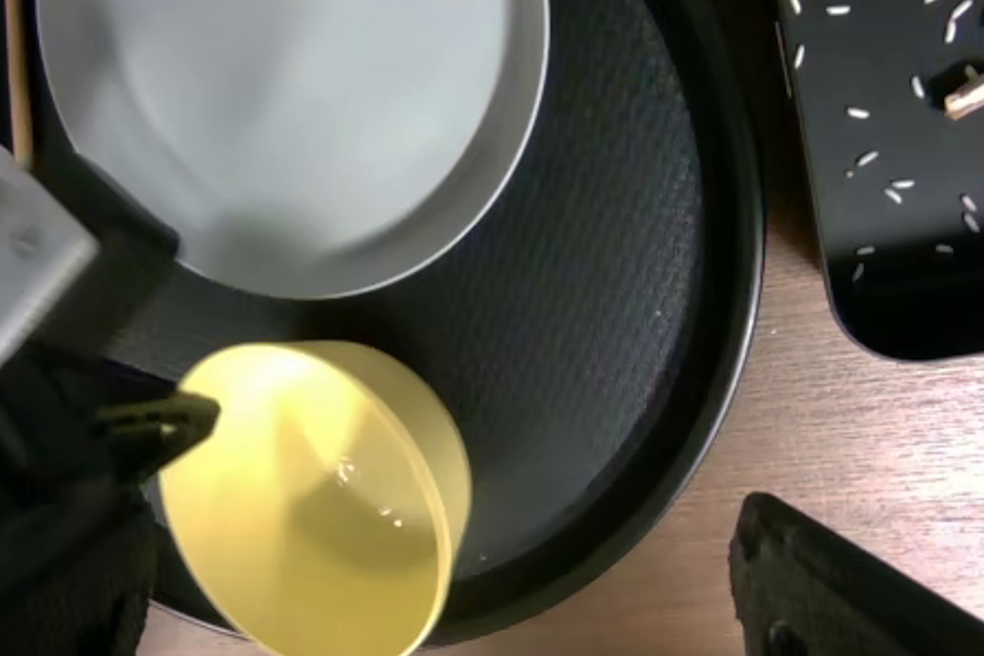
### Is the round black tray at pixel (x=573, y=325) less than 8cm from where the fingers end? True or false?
false

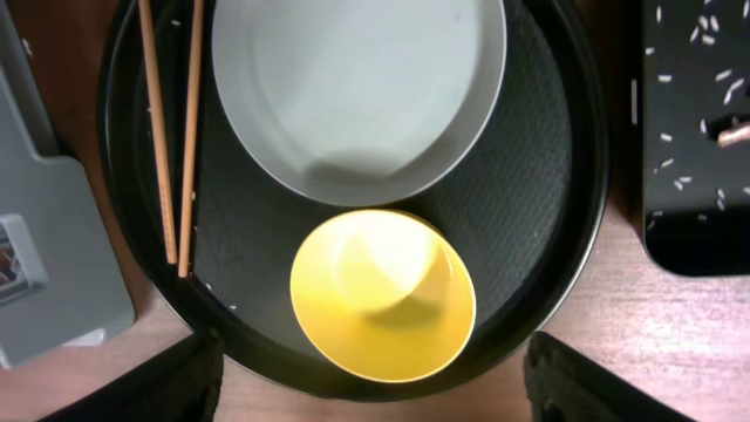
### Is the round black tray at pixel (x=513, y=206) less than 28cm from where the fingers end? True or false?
true

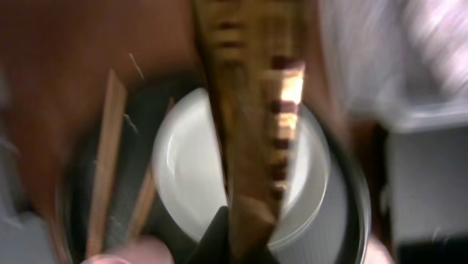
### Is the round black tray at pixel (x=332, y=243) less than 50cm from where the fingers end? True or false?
true

